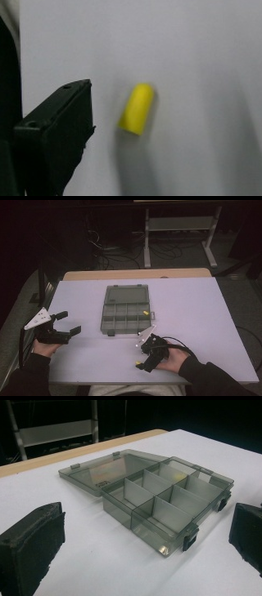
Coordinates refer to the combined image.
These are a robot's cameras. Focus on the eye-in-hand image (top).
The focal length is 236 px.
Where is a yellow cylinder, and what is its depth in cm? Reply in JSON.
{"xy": [138, 108], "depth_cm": 11.2}
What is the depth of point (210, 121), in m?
0.12
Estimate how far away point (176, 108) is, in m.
0.12
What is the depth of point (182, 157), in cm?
11.3
